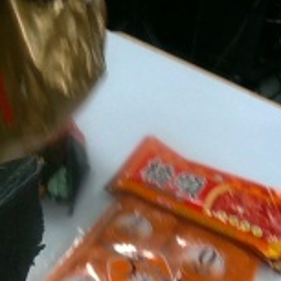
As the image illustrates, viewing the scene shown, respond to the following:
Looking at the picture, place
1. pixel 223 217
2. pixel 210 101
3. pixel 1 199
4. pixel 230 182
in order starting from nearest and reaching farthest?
pixel 1 199 → pixel 223 217 → pixel 230 182 → pixel 210 101

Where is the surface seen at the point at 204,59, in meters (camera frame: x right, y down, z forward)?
(0.278, -0.347, 1.745)

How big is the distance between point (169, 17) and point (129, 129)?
130.1cm

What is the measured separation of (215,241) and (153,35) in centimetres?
150.1

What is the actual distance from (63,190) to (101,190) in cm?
5.1

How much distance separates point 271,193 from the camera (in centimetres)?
39.1

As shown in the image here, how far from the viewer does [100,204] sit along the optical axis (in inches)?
15.49

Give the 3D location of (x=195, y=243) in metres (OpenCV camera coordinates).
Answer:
(0.047, 0.088, 0.334)

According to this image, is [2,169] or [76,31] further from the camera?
[76,31]

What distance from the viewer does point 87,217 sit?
14.95 inches

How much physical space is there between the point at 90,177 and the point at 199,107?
0.661ft

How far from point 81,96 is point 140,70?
0.421 m

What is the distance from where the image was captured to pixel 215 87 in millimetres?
597

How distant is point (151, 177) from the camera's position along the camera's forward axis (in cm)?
41.7

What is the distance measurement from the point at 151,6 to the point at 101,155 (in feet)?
4.512

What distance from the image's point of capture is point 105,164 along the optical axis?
443 millimetres

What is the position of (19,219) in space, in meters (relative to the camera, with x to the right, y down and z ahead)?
(-0.025, 0.017, 0.082)

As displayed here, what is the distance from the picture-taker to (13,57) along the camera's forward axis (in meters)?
0.217

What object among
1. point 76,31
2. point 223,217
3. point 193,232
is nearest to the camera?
point 76,31

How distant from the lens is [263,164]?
18.07 inches

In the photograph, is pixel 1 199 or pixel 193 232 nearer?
pixel 1 199

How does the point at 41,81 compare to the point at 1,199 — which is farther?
the point at 41,81

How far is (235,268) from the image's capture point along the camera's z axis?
1.041 ft
